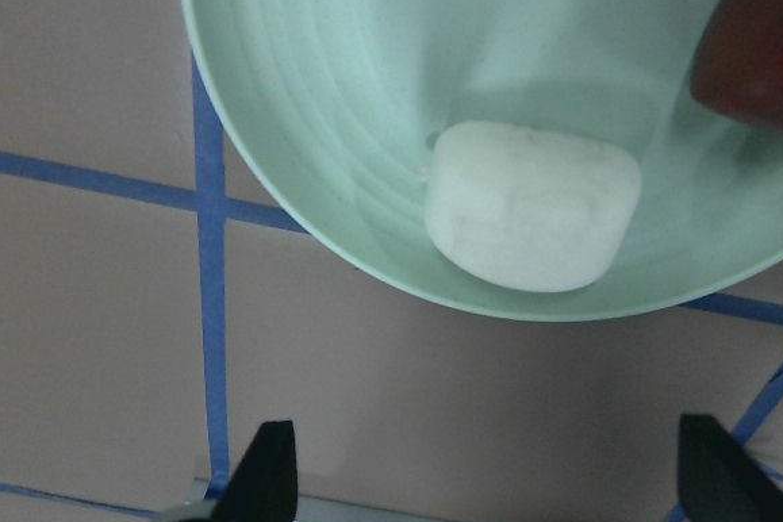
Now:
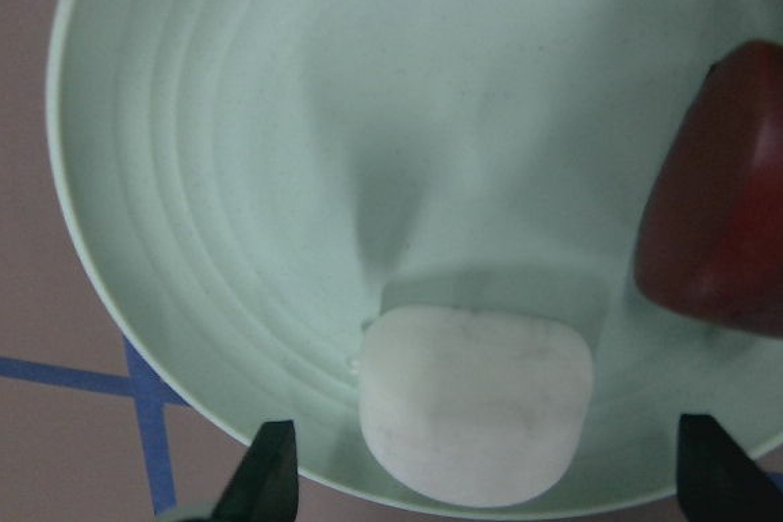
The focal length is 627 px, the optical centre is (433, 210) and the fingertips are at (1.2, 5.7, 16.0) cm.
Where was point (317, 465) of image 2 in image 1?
[380, 265]
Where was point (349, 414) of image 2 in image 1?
[408, 226]
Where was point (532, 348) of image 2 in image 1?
[591, 154]
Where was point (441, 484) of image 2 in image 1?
[505, 268]
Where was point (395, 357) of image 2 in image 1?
[469, 154]
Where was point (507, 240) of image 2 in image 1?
[574, 58]
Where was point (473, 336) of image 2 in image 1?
[539, 142]
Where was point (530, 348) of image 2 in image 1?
[589, 154]
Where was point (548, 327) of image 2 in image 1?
[601, 145]
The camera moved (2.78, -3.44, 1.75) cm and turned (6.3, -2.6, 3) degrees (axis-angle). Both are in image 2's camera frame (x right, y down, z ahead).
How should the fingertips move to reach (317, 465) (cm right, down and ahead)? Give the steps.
Same point in image 1: (380, 265)
Lens distortion: small
With the camera's turn undone = (380, 265) rotated by (-6.3, 2.6, -3) degrees = (413, 337)
Parallax in y = 337 - 465 = -128 px
Pixels from centre = 337 - 210 = 127 px
Depth = (focal length * move down - pixels from centre * move ahead) / parallax = (627 * (-3.44) - 127 * 1.75) / (-128) = (-2156.88 - 222.25) / (-128) = -2379.13 / (-128) = 18.6 cm
Right of the camera = (x - centre x) * depth / focal length = (317 - 433) * 18.6 / 627 = -3.4 cm
Down from the camera = (y - centre y) * depth / focal length = (465 - 210) * 18.6 / 627 = 7.6 cm
From the fingertips = (right, down, depth) - fingertips = (-3.4, 7.6, 18.6) - (1.2, 5.7, 16.0) = (-4.6, 1.9, 2.6) cm
Between the fingers? no
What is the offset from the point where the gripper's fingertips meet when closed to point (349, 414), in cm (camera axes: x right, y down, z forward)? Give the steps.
Same point in image 1: (408, 226)
Lens distortion: small
With the camera's turn undone = (408, 226) rotated by (-6.3, 2.6, -3) degrees = (439, 296)
Parallax in y = 296 - 414 = -118 px
Pixels from centre = 296 - 210 = 86 px
Depth = (focal length * move down - pixels from centre * move ahead) / parallax = (627 * (-3.44) - 86 * 1.75) / (-118) = (-2156.88 - 150.5) / (-118) = -2307.38 / (-118) = 19.6 cm
Right of the camera = (x - centre x) * depth / focal length = (349 - 433) * 19.6 / 627 = -2.6 cm
Down from the camera = (y - centre y) * depth / focal length = (414 - 210) * 19.6 / 627 = 6.4 cm
From the fingertips = (right, down, depth) - fingertips = (-2.6, 6.4, 19.6) - (1.2, 5.7, 16.0) = (-3.8, 0.7, 3.6) cm
Between the fingers? no
